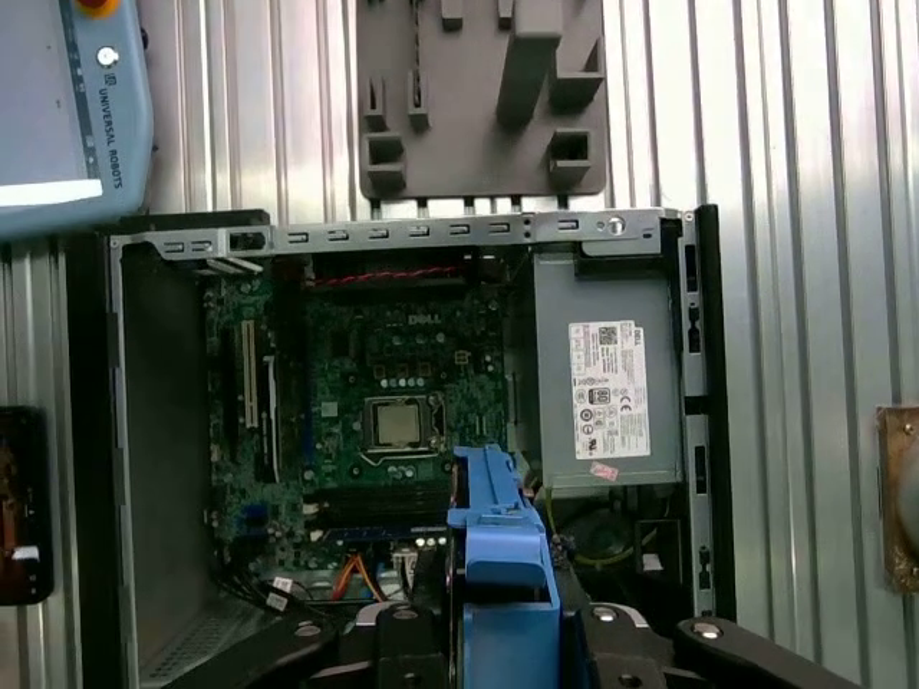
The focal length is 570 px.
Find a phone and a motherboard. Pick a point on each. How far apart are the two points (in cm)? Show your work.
Phone: pixel (26, 567), depth ~ 46.8 cm
Motherboard: pixel (346, 394), depth ~ 46.3 cm
Gap in the image plane ~ 30.6 cm
Depth gap = 46.8 - 46.3 = 0.5 cm
Straight-line distance = sqrt(gap in the image plane**2 + depth gap**2) = sqrt(30.6**2 + 0.5**2) = 30.6 cm
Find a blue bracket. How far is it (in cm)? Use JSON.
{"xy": [506, 541], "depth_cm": 13.2}
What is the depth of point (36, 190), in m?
0.448
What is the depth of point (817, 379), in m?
0.479
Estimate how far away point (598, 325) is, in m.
0.323
